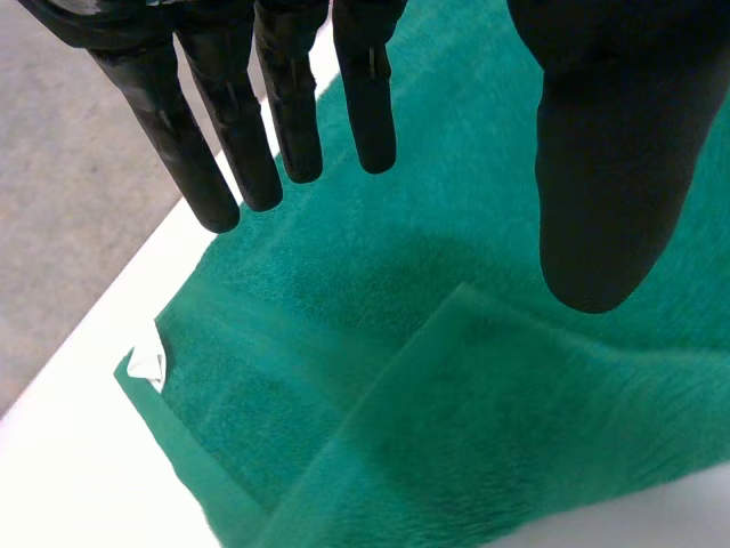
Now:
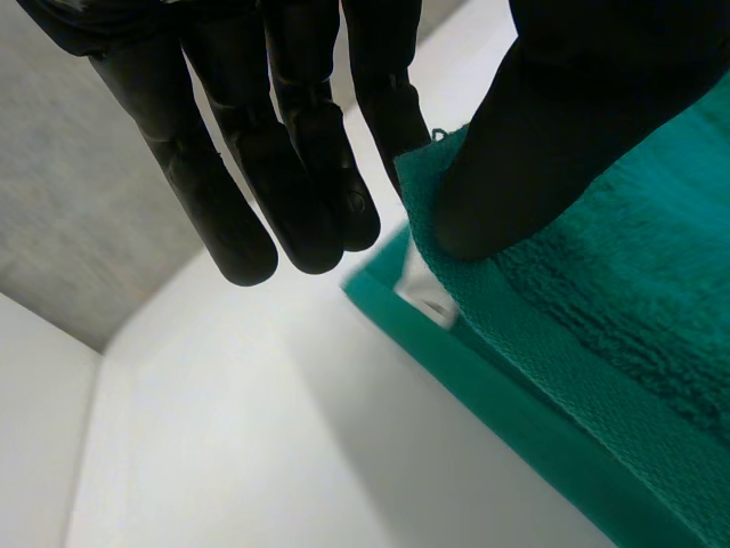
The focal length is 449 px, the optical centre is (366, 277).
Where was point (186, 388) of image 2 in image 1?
[62, 473]
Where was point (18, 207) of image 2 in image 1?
out of view
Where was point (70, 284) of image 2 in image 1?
out of view
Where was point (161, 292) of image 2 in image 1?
[37, 377]
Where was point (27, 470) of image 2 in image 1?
out of view
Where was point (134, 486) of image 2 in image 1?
out of view
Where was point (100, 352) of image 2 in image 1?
out of view
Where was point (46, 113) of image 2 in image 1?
out of view
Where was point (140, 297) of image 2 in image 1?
[15, 387]
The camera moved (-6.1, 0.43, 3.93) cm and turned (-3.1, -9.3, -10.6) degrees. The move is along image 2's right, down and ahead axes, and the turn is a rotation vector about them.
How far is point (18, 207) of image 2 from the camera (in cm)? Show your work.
Same point in image 1: out of view, so can't triangulate
Depth ≈ 48.8 cm
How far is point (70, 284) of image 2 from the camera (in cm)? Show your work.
Same point in image 1: out of view, so can't triangulate
Depth ≈ 53.4 cm
